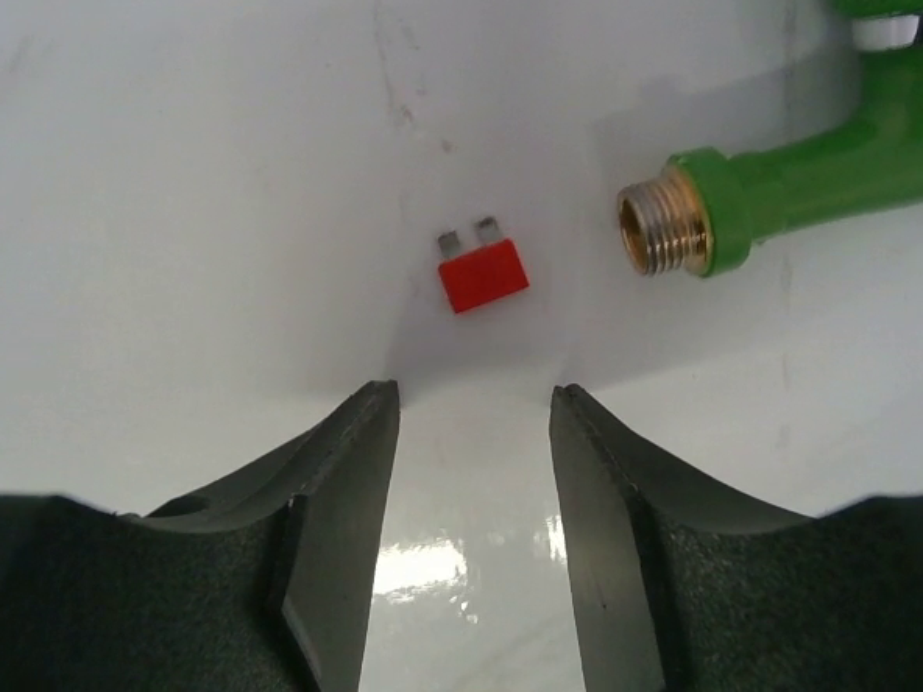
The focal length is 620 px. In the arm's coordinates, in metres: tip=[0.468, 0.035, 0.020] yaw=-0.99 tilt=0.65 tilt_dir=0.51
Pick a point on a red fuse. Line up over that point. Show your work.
Red fuse: pixel (485, 275)
Where the gripper would land: (461, 392)
Offset right in the image ~ 0.006 m
Offset up in the image ~ 0.029 m
Image right, in the arm's axes = (cos(yaw), sin(yaw)) = (cos(-0.99), sin(-0.99)) = (0.549, -0.836)
Image up, in the arm's axes = (-sin(yaw), cos(yaw)) = (0.836, 0.549)
Move = offset right * image right + offset up * image up = 0.006 * (0.549, -0.836) + 0.029 * (0.836, 0.549) = (0.028, 0.011) m
Goal = tip + move = (0.468, 0.035) + (0.028, 0.011) = (0.496, 0.046) m
Distance to move = sqrt(0.028**2 + 0.011**2) = 0.030 m
Lined up already (within 0.02 m)? 0.030 >= 0.02, so no
